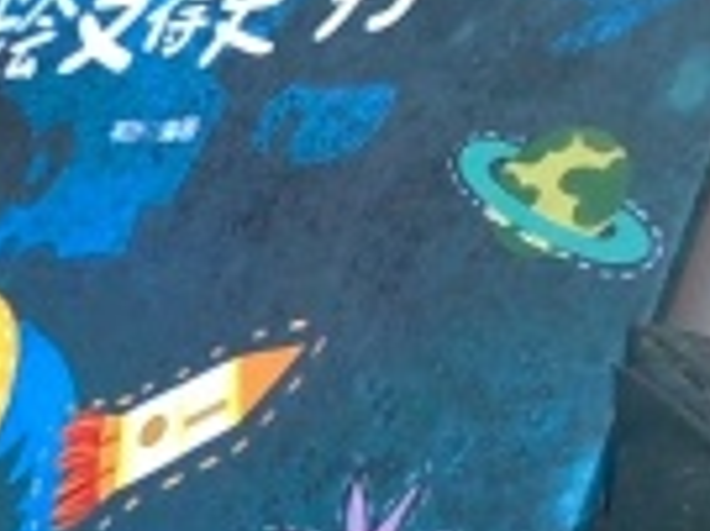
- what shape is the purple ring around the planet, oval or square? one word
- Teal
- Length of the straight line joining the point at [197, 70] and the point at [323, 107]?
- 1.4 in
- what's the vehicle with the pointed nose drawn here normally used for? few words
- Travelling into space
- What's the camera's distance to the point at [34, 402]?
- 6.7 in
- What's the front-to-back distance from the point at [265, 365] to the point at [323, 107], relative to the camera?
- 1.1 in
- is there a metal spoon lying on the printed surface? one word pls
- No
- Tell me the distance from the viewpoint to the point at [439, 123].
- 6.1 in
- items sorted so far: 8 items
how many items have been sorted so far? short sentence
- 8 items have been sorted so far.
